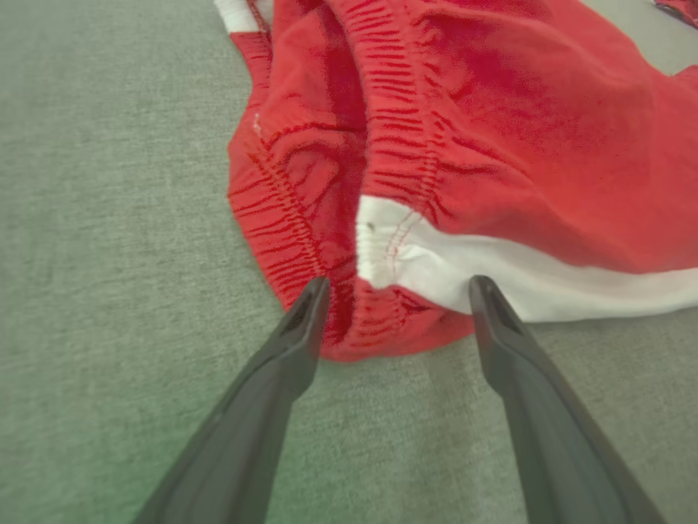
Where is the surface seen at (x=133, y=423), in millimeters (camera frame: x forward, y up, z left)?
(92, -41, 54)

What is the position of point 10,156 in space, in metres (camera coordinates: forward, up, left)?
(0.128, 0.036, 0.115)

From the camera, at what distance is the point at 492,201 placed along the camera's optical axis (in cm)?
9.5

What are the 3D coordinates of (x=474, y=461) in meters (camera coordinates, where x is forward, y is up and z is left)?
(0.094, -0.058, -0.036)

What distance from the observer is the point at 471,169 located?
95 mm

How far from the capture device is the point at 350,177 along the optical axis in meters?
0.113

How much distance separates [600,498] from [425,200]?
0.240 ft

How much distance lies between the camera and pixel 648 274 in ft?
0.391

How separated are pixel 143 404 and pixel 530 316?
119 mm

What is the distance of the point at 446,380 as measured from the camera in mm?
104

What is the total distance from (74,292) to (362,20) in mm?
113

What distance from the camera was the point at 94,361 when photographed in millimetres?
98

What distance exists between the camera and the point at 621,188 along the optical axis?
0.121m

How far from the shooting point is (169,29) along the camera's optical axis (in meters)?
0.180

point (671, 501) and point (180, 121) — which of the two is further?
point (180, 121)

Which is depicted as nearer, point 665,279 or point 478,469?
point 478,469

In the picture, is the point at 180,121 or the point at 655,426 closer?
the point at 655,426

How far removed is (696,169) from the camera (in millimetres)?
130

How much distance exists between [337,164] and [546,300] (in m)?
0.083

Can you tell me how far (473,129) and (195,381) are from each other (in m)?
0.110
